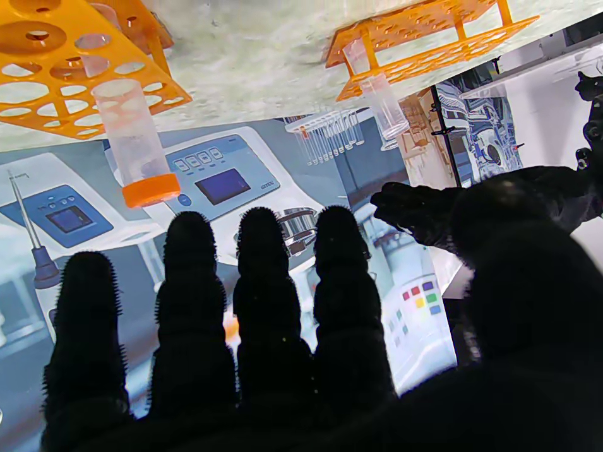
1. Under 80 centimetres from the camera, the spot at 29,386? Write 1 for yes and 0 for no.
1
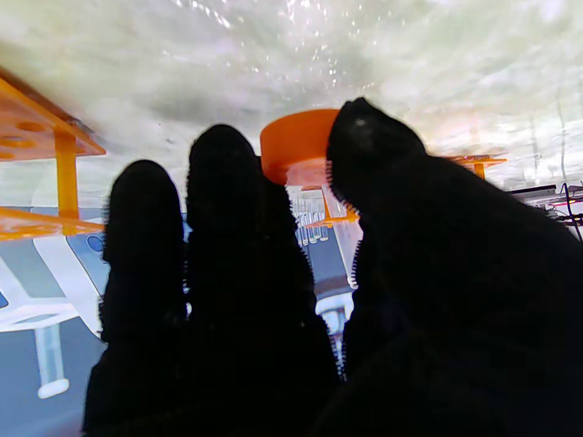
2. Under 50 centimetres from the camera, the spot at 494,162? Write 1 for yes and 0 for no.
1
